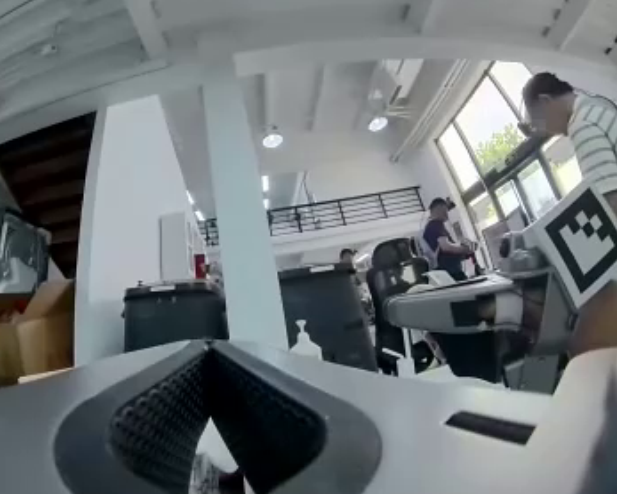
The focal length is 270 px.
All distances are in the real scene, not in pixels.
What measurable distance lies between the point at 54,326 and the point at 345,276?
5.454 ft

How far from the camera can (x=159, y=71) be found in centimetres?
133.6

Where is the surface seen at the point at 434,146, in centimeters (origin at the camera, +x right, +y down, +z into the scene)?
(402.6, -292.4, 811.0)

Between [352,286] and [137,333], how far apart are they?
1184 mm

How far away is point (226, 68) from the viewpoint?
1.329 metres

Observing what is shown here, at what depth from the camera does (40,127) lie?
126.8 centimetres

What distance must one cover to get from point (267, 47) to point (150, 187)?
1.707m

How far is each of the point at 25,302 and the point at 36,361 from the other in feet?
1.647

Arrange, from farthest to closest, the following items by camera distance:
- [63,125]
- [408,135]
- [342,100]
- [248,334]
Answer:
[408,135]
[342,100]
[63,125]
[248,334]

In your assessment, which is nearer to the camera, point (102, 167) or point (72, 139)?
point (102, 167)

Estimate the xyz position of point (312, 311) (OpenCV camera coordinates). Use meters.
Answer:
(0.025, 0.333, 1.419)

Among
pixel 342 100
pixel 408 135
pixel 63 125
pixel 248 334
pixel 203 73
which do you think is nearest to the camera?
pixel 248 334

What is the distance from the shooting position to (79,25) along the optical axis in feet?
3.036

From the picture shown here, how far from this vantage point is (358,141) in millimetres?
8381

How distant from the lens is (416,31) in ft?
5.679

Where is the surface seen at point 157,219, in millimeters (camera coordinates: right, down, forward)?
(-1481, -250, 2358)

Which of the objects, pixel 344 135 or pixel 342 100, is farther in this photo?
pixel 344 135

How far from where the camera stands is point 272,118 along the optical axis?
261.61 inches

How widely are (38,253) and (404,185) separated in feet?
30.511

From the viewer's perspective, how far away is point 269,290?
1054mm

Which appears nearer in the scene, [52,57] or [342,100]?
[52,57]

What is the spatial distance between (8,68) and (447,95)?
8375 millimetres

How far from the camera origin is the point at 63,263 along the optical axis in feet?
7.531
